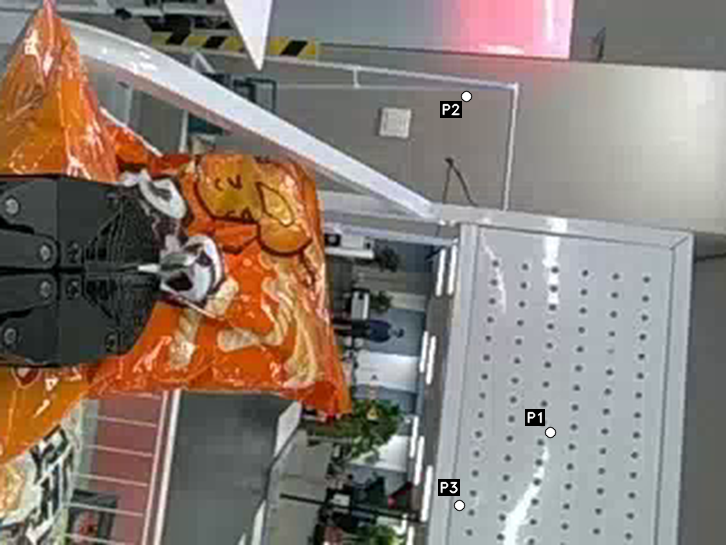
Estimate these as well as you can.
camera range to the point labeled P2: 209.9 cm
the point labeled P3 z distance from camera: 41.5 cm
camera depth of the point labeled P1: 42.1 cm
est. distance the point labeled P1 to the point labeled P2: 191.1 cm
